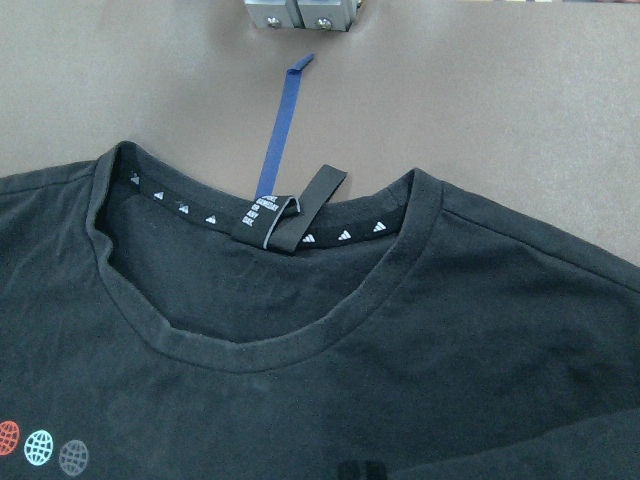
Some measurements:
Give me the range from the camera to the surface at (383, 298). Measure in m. The camera is 0.232 metres from the surface at (383, 298).
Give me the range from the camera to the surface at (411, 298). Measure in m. The camera is 0.230 metres from the surface at (411, 298).
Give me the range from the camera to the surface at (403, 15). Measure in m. The camera is 0.280 metres from the surface at (403, 15).
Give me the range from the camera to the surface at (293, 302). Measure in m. The camera is 0.244 metres from the surface at (293, 302).
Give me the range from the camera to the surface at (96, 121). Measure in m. The camera is 0.310 metres from the surface at (96, 121).
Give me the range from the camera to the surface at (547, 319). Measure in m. The camera is 0.216 metres from the surface at (547, 319).
